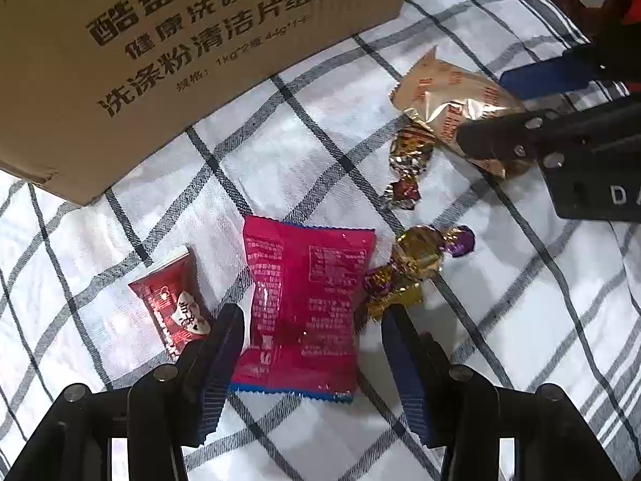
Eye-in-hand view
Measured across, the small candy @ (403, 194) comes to 17mm.
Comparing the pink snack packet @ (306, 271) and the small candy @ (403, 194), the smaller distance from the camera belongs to the pink snack packet.
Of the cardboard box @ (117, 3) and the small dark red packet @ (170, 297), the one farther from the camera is the small dark red packet.
